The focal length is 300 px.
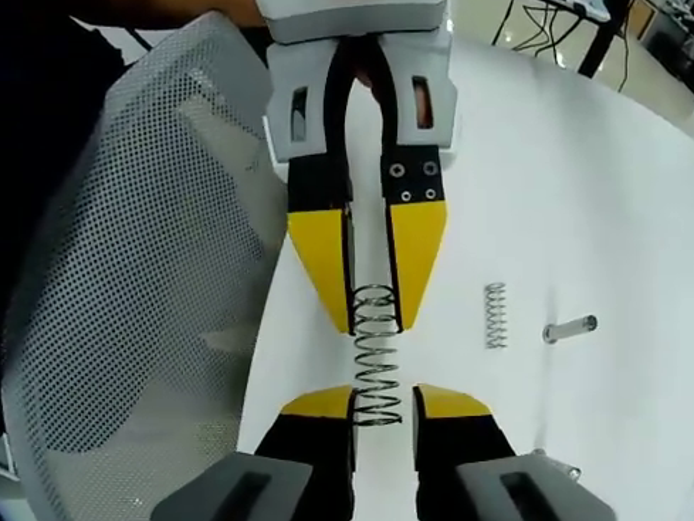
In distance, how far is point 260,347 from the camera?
0.225m

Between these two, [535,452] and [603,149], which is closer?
[535,452]

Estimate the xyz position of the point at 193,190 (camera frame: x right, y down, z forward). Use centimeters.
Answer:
(-12.3, -5.4, 21.3)

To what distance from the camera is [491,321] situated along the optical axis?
8.30 inches

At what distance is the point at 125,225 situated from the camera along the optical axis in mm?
166

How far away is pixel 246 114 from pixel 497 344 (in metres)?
0.286

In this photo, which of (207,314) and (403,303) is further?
(207,314)

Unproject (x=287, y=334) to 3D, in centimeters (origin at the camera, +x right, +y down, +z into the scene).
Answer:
(-4.7, 5.7, 22.6)

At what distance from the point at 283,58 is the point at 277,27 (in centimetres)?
1.7

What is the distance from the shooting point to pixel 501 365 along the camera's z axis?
0.650 feet

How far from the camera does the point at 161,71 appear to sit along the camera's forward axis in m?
0.151

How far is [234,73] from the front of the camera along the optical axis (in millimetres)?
205

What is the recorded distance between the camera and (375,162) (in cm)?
27.6

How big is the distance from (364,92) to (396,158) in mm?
264

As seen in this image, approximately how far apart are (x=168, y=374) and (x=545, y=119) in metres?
0.479

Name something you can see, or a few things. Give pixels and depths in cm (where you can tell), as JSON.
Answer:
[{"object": "mesh chair", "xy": [152, 293]}, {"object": "pin", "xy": [568, 328], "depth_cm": 16.9}]

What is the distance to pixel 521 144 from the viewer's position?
0.897 feet

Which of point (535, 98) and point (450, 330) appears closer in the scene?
point (450, 330)
